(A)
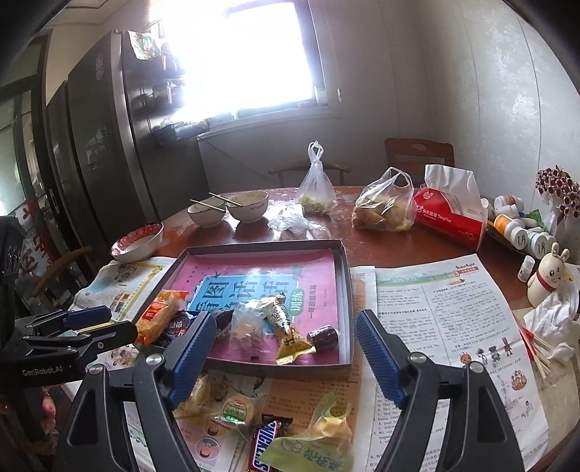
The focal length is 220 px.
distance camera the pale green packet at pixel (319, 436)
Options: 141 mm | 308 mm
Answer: 141 mm
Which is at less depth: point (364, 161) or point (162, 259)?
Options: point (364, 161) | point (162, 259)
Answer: point (162, 259)
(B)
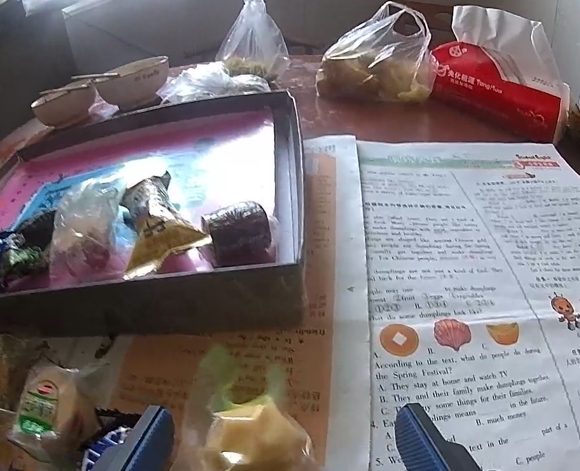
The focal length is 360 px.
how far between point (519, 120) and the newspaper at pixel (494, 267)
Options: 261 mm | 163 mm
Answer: 261 mm
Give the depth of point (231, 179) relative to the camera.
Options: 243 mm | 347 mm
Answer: 243 mm
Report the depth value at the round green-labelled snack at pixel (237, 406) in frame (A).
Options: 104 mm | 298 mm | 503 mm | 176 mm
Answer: 176 mm
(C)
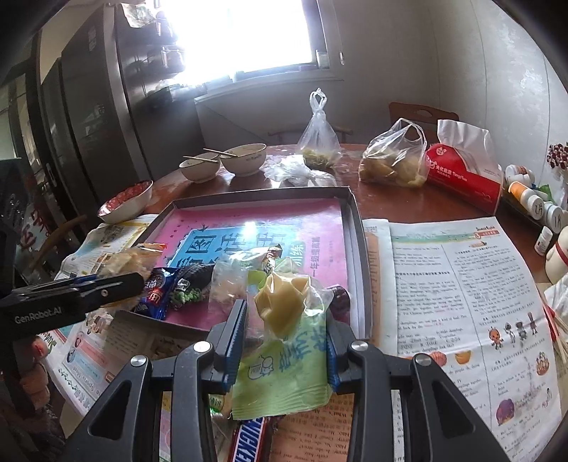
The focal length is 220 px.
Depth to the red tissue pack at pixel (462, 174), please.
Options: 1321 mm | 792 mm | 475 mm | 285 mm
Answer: 285 mm
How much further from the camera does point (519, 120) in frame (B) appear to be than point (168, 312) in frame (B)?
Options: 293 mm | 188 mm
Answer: 188 mm
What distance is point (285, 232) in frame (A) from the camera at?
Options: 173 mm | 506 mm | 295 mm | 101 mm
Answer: 506 mm
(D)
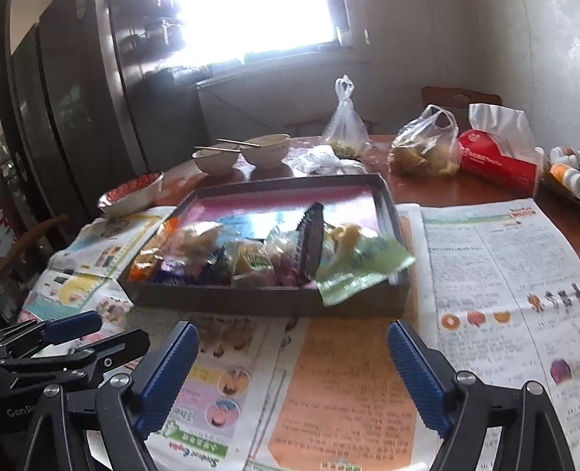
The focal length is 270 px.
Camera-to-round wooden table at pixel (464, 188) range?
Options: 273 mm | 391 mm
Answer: 391 mm
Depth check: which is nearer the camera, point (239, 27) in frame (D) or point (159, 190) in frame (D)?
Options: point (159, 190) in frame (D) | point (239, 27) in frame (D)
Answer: point (159, 190) in frame (D)
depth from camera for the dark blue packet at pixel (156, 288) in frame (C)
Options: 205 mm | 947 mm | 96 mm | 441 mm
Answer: 205 mm
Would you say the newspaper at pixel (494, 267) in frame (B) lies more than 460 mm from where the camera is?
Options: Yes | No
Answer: No
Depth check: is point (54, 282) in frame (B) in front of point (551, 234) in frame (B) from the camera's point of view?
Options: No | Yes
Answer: Yes
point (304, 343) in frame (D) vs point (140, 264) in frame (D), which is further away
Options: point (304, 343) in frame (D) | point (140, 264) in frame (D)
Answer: point (140, 264) in frame (D)
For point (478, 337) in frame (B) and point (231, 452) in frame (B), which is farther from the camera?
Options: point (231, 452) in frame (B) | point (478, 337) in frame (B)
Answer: point (478, 337) in frame (B)
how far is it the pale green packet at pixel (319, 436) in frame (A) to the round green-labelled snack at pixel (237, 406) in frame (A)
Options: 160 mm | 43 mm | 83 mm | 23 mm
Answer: 83 mm
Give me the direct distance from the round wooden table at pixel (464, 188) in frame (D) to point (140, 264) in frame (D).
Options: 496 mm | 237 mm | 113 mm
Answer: 496 mm
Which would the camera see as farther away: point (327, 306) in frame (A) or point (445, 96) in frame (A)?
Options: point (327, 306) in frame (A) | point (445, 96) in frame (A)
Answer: point (445, 96) in frame (A)
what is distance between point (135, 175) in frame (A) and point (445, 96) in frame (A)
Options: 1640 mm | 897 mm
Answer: 1640 mm
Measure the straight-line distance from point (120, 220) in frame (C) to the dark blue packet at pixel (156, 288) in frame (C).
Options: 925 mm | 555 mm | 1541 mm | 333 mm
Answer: 333 mm
